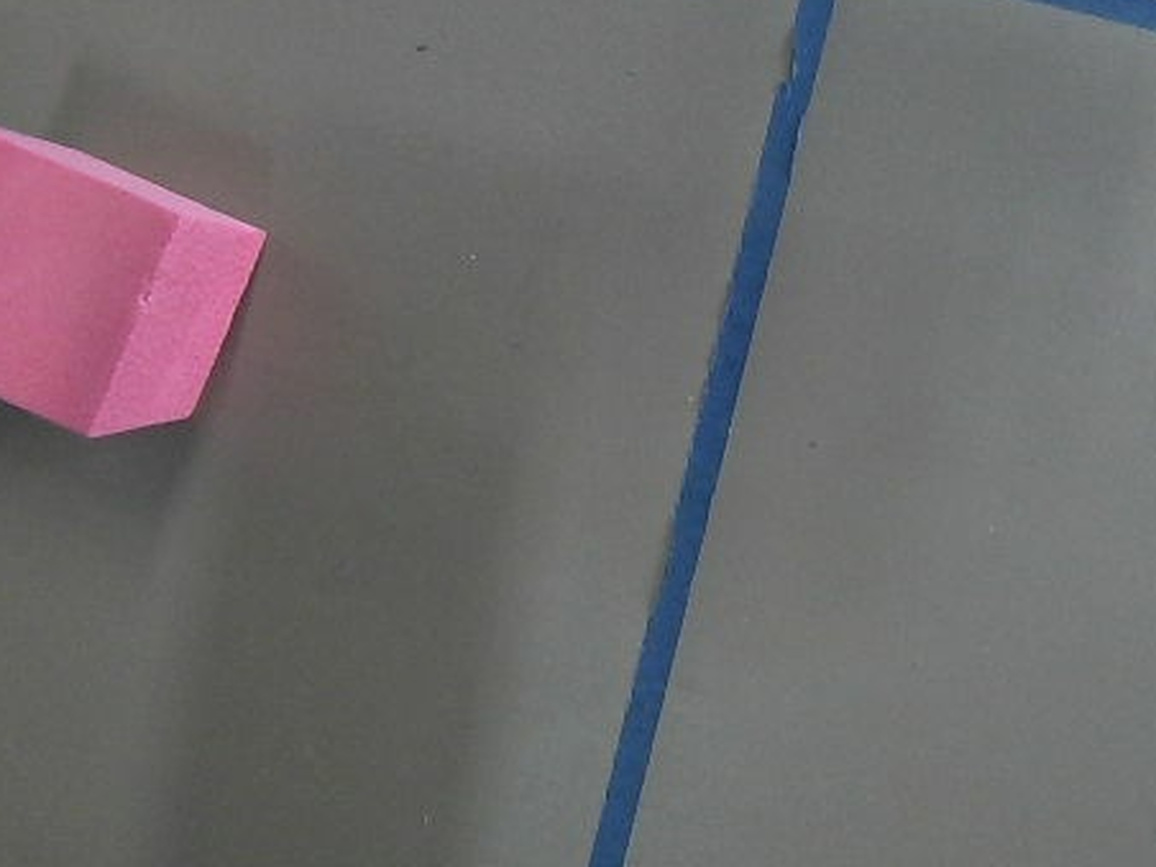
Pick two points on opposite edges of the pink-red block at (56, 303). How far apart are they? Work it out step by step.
True size ≈ 6.3 cm
Endpoints: (14, 404), (114, 169)
Apparent size = √((114 − 14)² + (404 − 169)²) = 255 px
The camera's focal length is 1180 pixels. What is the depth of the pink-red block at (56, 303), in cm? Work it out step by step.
Distance from the camera = focal length × true size ÷ apparent size = 1180 × 6.3 ÷ 255 = 29.2 cm
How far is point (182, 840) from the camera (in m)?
0.35
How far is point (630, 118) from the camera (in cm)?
34.6
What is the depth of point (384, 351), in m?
0.35
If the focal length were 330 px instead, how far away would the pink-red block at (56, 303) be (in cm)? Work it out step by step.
Distance from the camera = focal length × true size ÷ apparent size = 330 × 6.3 ÷ 255 = 8.2 cm
